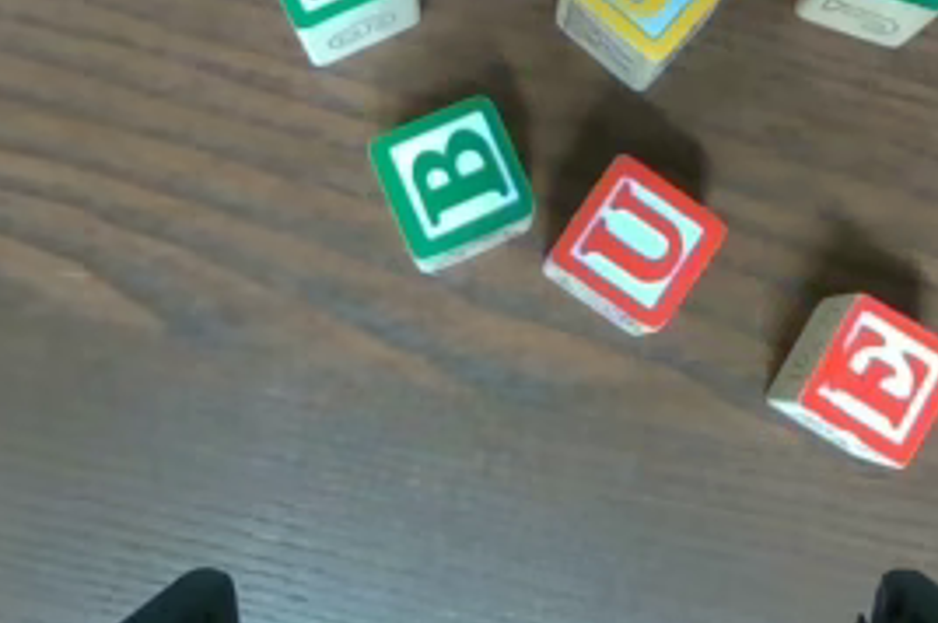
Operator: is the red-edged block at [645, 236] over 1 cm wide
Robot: Yep
